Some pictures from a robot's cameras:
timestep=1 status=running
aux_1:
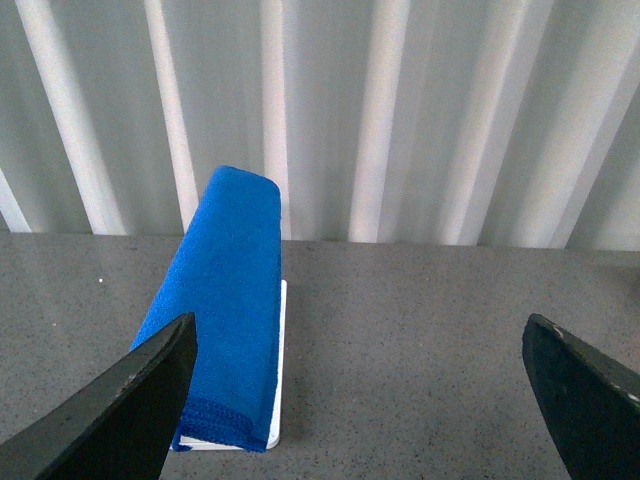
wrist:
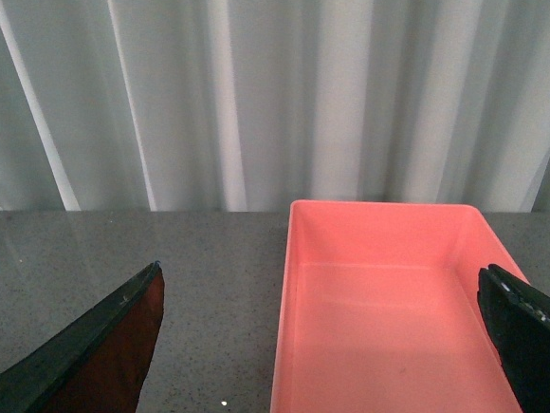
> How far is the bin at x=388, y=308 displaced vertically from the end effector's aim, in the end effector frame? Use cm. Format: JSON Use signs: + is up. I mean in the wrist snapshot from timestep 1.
{"up_cm": -29.8}
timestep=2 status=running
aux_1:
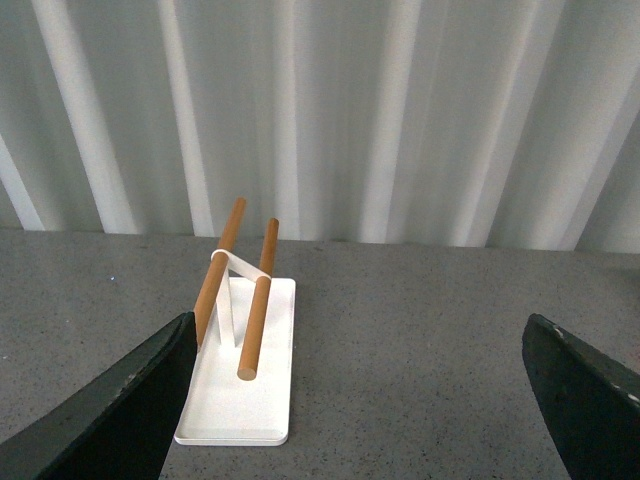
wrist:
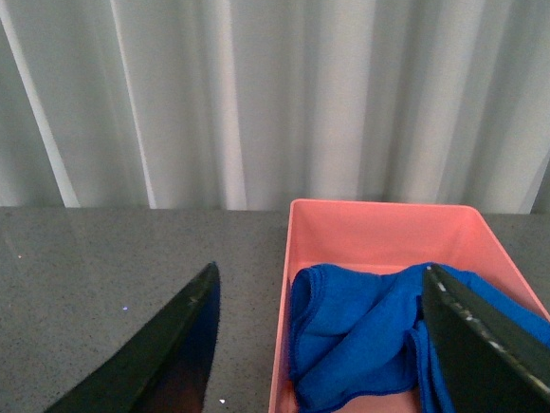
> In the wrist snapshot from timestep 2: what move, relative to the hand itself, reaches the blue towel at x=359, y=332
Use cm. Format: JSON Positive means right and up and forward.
{"right_cm": 6.7, "up_cm": -24.2, "forward_cm": 17.8}
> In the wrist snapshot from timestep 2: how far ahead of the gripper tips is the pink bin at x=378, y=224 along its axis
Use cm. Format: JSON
{"estimate_cm": 35.2}
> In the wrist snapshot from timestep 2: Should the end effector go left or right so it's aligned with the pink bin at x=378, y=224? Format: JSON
{"estimate": "right"}
